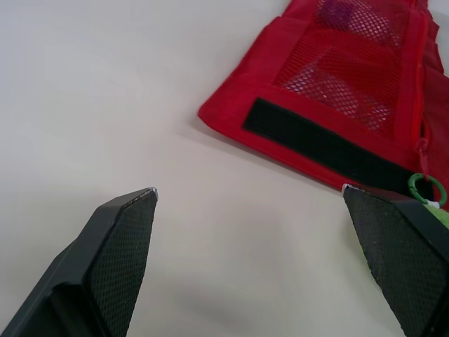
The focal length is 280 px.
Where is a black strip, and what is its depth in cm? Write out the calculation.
Location: (316, 144)
Opposite edges: (249, 111), (407, 185)
Span in pixels = √((407 − 249)² + (185 − 111)²) = 174 px
True span ≈ 10.4 cm
Distance = focal length × true span ÷ span in pixels = 280 × 10.4 ÷ 174 = 16.7 cm
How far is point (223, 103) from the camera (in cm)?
17.1
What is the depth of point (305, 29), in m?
0.247
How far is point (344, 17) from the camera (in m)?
0.265
